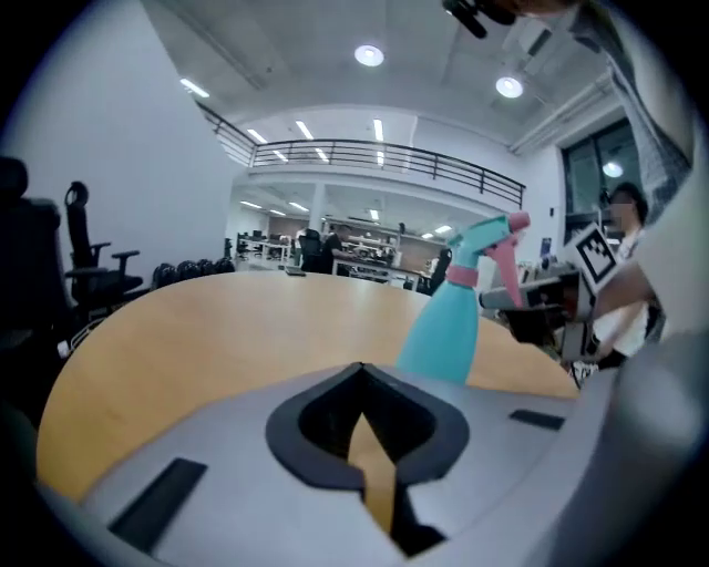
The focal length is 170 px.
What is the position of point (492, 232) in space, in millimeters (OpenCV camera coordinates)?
(133, -50, 135)

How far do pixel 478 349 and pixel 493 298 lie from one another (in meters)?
0.19

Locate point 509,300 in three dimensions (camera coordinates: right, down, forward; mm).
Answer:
(173, 21, 153)

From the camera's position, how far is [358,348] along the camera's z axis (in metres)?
0.24

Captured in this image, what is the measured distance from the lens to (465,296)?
14.0 cm

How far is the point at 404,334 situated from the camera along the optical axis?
309mm

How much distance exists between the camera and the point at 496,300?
0.546 ft

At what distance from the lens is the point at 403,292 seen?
74.3 centimetres

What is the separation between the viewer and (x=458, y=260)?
148 mm

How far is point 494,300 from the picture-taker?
0.558 feet

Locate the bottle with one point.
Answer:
(443,331)

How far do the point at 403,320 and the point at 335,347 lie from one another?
21.0 centimetres

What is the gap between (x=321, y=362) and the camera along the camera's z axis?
0.620 ft
